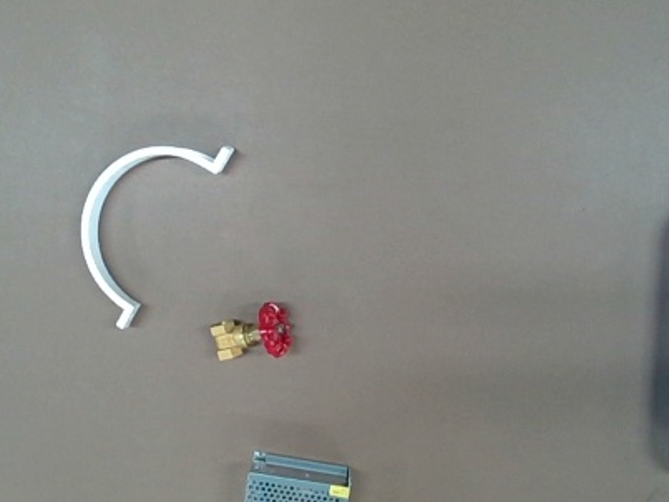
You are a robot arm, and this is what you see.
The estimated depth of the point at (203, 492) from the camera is 64 cm.
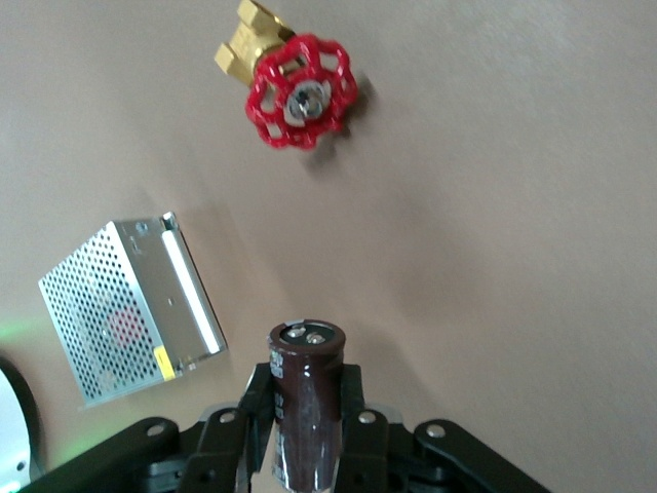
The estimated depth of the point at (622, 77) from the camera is 14 cm.
